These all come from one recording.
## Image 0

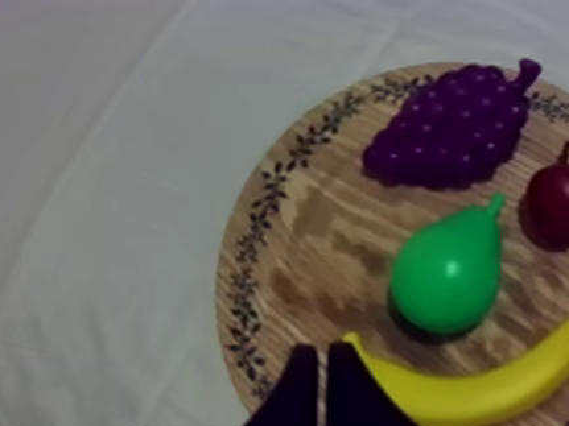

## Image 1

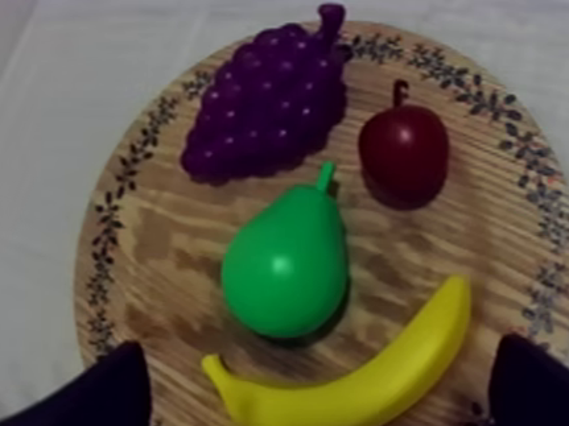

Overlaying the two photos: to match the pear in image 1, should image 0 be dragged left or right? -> left
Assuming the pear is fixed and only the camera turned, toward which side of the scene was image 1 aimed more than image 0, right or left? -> right
